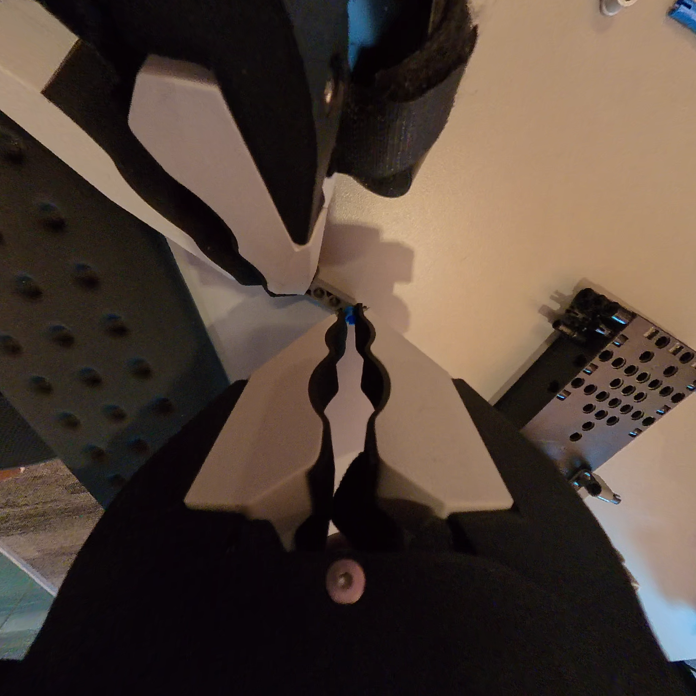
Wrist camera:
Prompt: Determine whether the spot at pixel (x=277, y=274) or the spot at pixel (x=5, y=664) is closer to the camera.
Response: the spot at pixel (x=277, y=274)

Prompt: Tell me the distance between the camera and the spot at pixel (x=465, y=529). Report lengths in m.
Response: 0.060 meters

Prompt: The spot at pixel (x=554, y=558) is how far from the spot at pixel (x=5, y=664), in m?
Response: 0.295 meters

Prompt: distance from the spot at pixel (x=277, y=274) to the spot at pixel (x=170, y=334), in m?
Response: 0.072 meters

